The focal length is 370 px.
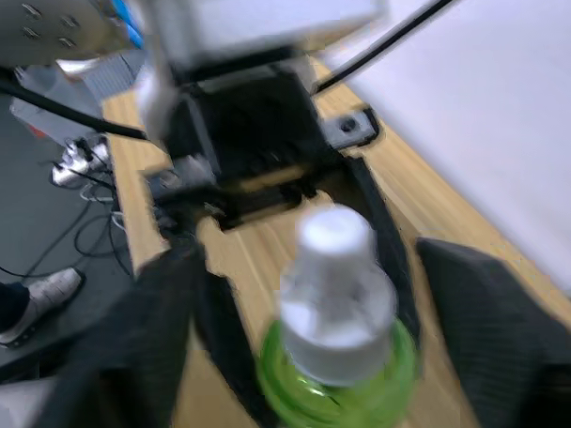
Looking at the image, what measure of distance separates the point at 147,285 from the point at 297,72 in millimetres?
82

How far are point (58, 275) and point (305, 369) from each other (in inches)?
46.71

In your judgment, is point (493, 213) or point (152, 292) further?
point (493, 213)

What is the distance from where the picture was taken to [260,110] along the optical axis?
114mm

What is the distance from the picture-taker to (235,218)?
152mm

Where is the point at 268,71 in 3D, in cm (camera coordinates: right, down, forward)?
(-0.5, -4.4, 11.3)

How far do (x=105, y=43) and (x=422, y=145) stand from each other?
0.994 ft

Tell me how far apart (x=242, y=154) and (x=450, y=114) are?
0.274m

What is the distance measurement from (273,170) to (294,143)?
0.43 inches

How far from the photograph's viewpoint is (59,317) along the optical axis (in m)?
1.027

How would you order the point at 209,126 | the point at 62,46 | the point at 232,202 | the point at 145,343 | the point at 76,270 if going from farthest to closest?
the point at 76,270 → the point at 62,46 → the point at 232,202 → the point at 209,126 → the point at 145,343

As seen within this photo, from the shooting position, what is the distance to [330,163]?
132 mm

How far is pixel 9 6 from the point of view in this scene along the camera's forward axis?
16.3 centimetres

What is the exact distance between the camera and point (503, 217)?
311mm

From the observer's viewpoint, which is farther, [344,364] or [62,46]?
[62,46]

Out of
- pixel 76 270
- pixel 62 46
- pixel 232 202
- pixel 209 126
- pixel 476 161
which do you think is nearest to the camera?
pixel 209 126

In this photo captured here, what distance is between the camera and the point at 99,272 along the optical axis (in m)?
1.101

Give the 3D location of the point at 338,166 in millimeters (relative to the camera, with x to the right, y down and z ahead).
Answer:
(20, -18, 138)

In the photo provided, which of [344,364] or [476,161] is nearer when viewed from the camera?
[344,364]

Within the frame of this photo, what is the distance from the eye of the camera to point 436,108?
1.111ft

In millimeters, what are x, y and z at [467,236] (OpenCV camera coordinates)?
(150, 18, 305)

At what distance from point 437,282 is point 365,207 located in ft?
0.143

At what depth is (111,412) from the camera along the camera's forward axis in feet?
0.206
